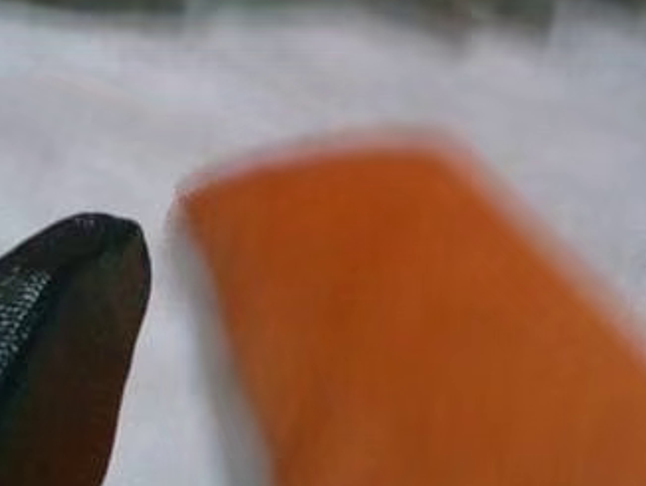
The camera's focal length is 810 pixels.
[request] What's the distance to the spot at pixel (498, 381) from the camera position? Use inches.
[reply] Its depth is about 13.8 inches.
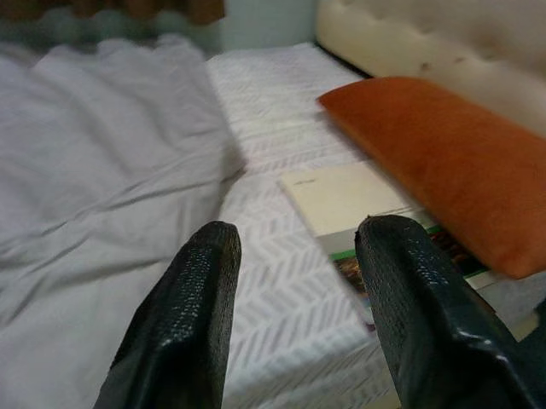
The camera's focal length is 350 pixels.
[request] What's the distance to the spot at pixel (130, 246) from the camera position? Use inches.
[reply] Its depth is about 14.7 inches.
